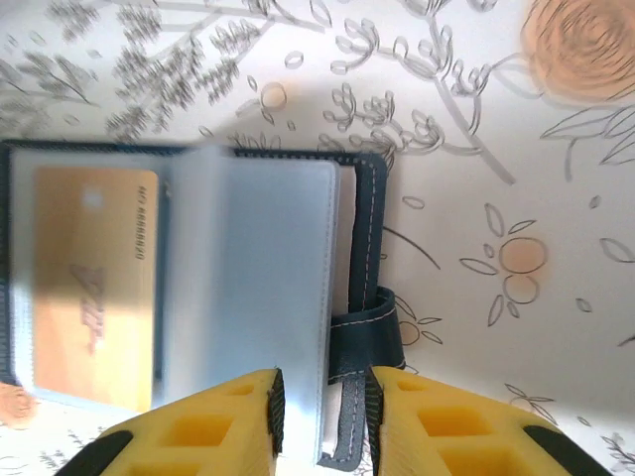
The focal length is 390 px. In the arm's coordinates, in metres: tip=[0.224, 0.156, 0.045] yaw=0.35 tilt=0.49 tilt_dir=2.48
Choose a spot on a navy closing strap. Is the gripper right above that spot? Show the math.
Navy closing strap: pixel (367, 327)
Spot straight below the gripper: (347, 352)
Offset right in the picture ≈ 0.006 m
Offset up in the picture ≈ 0.008 m
Picture right, in the arm's axes = (cos(yaw), sin(yaw)) = (cos(0.35), sin(0.35)) = (0.939, 0.343)
Picture up, in the arm's axes = (-sin(yaw), cos(yaw)) = (-0.343, 0.939)
Move = offset right × picture right + offset up × picture up = 0.006 × (0.939, 0.343) + 0.008 × (-0.343, 0.939) = (0.003, 0.010) m
Goal = tip + move = (0.224, 0.156) + (0.003, 0.010) = (0.227, 0.166) m
Length of the move = √(0.003² + 0.010²) = 0.010 m
Lined up (within 0.02 m)? 0.010 < 0.02, so yes
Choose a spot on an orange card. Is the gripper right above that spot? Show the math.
Orange card: pixel (94, 268)
Spot straight below the gripper: (347, 352)
Offset right in the picture ≈ -0.092 m
Offset up in the picture ≈ 0.025 m
Picture right, in the arm's axes = (cos(yaw), sin(yaw)) = (cos(0.35), sin(0.35)) = (0.939, 0.343)
Picture up, in the arm's axes = (-sin(yaw), cos(yaw)) = (-0.343, 0.939)
Move = offset right × picture right + offset up × picture up = -0.092 × (0.939, 0.343) + 0.025 × (-0.343, 0.939) = (-0.095, -0.008) m
Goal = tip + move = (0.224, 0.156) + (-0.095, -0.008) = (0.129, 0.148) m
Length of the move = √((-0.095)² + (-0.008)²) = 0.095 m
Lined up (within 0.02 m)? 0.095 ≥ 0.02, so no
